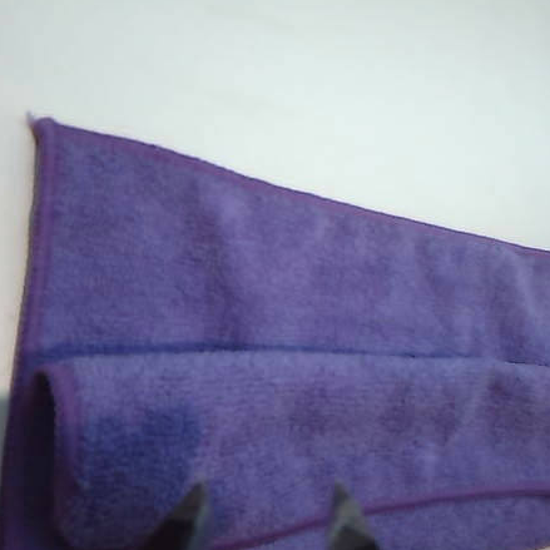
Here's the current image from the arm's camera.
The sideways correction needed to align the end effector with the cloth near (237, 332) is 1 inch left.
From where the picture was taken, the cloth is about 8 inches away.
